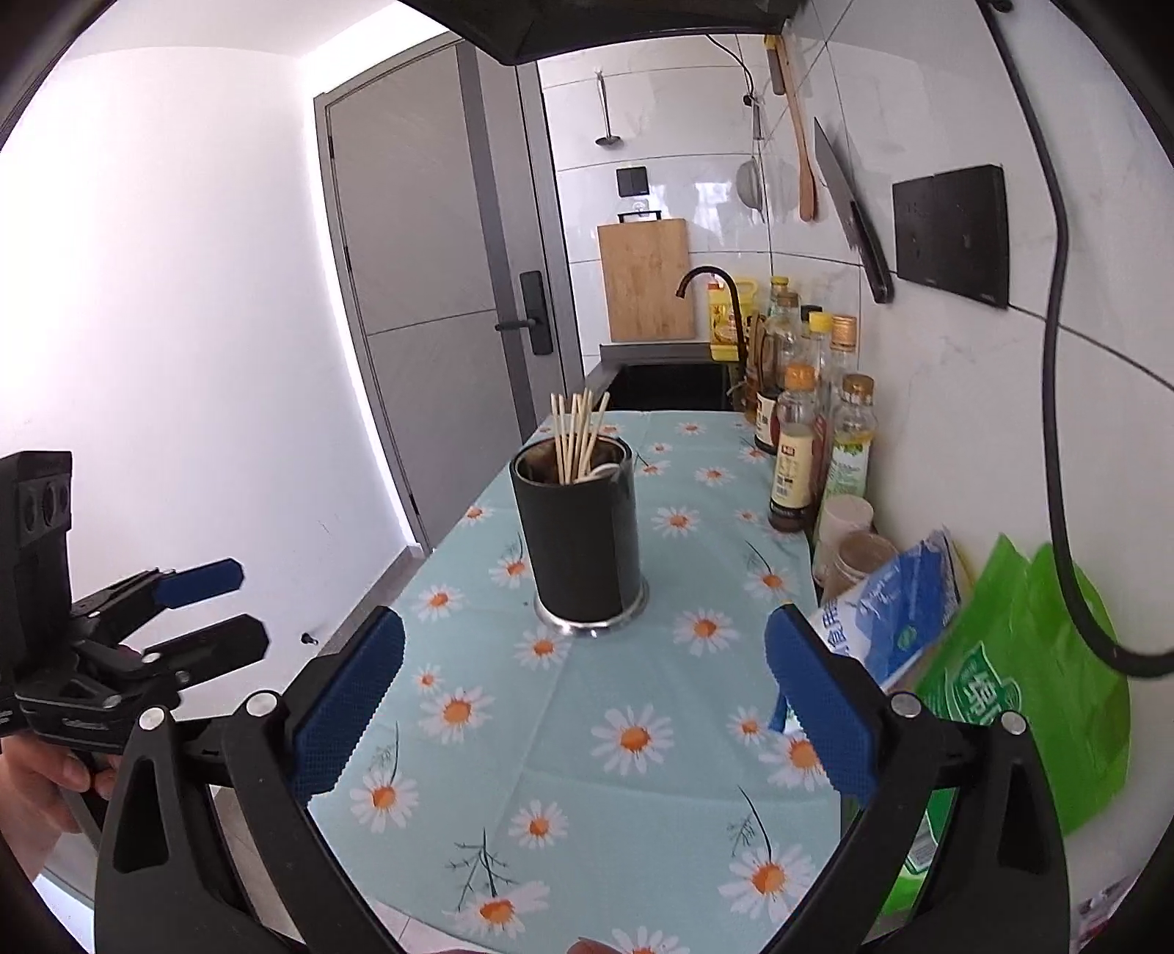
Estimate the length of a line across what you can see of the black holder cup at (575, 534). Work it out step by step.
True size ≈ 9.8 cm
Endpoints: (525, 539), (636, 528)
Size in pixels = sqrt((636 - 525)^2 + (539 - 528)^2) = 112 px
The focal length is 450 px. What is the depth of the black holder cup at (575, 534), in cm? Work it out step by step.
Distance from the camera = focal length * true size / size in pixels = 450 * 9.8 / 112 = 39.4 cm
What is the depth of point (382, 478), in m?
1.857
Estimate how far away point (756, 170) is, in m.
0.854
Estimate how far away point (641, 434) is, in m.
0.818
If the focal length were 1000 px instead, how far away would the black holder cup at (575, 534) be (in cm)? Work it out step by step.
Distance from the camera = focal length * true size / size in pixels = 1000 * 9.8 / 112 = 87.5 cm
